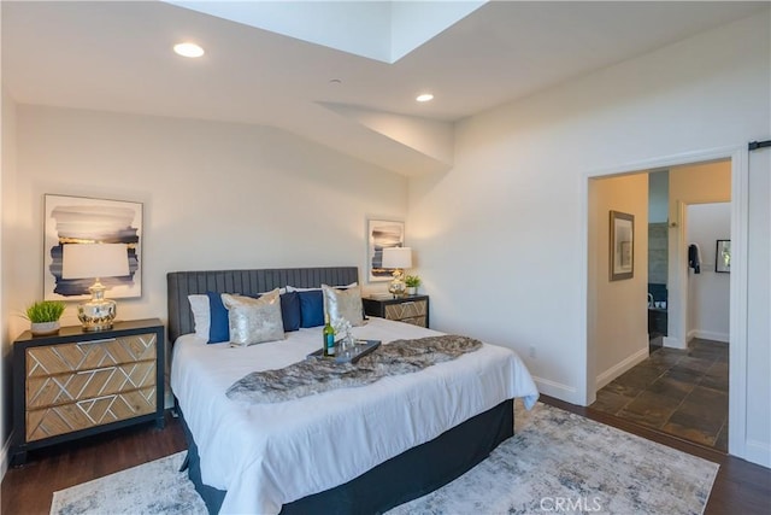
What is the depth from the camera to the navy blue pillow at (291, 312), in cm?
362.4
